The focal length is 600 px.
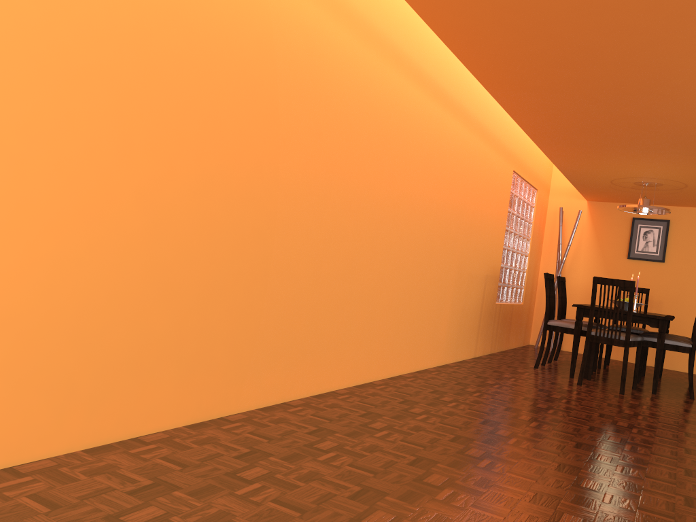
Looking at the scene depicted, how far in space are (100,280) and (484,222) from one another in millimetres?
3725

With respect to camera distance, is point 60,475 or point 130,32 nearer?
point 60,475

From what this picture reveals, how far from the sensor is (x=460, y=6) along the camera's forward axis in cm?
236

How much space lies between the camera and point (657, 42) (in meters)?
2.45

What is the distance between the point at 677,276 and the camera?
6327mm

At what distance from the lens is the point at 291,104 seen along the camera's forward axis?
98.7 inches

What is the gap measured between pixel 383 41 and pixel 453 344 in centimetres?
241

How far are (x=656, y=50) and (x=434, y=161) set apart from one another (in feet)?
5.19

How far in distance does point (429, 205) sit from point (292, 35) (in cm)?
173

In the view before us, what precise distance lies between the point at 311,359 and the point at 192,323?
856 mm

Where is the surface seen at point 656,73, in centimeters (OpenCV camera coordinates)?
(143, -86, 278)

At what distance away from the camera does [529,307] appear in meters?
6.80

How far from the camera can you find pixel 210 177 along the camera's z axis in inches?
84.3

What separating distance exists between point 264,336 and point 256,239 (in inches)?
16.5

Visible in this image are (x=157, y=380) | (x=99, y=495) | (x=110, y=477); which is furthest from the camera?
(x=157, y=380)

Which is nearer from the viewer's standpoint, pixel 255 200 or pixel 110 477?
pixel 110 477

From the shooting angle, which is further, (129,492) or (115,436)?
(115,436)

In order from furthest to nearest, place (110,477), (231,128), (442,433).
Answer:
(442,433) > (231,128) > (110,477)

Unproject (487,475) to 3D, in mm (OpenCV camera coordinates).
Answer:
(479, 735, 2066)

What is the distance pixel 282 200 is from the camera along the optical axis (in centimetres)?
253

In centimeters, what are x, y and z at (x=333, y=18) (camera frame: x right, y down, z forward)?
(-7, -109, 270)

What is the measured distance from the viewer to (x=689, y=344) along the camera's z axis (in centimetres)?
447

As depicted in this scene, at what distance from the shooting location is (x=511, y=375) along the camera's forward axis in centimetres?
443
